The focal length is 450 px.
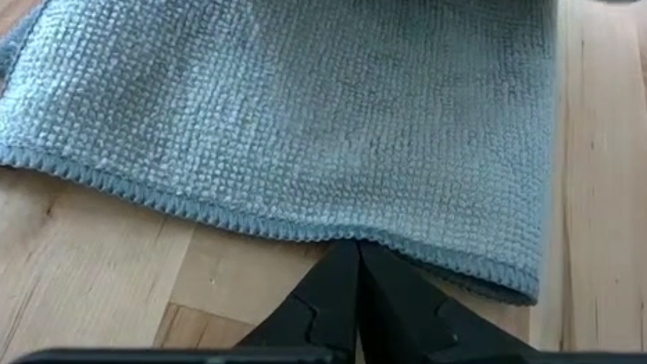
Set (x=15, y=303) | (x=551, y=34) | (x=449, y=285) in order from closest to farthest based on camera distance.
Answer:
1. (x=15, y=303)
2. (x=449, y=285)
3. (x=551, y=34)

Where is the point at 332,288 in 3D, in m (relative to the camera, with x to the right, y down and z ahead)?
(0.001, 0.018, 0.076)

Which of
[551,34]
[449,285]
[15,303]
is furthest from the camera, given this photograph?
[551,34]

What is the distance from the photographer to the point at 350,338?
6.2 centimetres

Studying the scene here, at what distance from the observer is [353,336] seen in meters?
0.064

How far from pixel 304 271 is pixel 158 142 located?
4.6cm

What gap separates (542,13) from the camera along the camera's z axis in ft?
0.468

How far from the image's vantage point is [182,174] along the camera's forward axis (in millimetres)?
104

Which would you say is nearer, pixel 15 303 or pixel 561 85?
pixel 15 303

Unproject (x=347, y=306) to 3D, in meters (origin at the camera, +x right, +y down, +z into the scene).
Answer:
(0.004, 0.019, 0.070)

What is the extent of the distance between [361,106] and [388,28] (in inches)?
1.09

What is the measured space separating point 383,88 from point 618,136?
0.082 m

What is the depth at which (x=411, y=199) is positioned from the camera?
0.364 ft

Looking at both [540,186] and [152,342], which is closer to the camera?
[152,342]

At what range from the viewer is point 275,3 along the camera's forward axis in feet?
0.406

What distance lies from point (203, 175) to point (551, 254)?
0.094 metres

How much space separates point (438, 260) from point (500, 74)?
61 mm

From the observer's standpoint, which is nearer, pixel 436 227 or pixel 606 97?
pixel 436 227

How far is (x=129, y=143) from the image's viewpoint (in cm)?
10.2

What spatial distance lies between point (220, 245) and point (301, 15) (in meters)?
0.067

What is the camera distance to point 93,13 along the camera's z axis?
10.6 cm

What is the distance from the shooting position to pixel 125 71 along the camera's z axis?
10.6 cm

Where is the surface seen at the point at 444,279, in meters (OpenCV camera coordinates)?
(0.030, 0.024, 0.110)
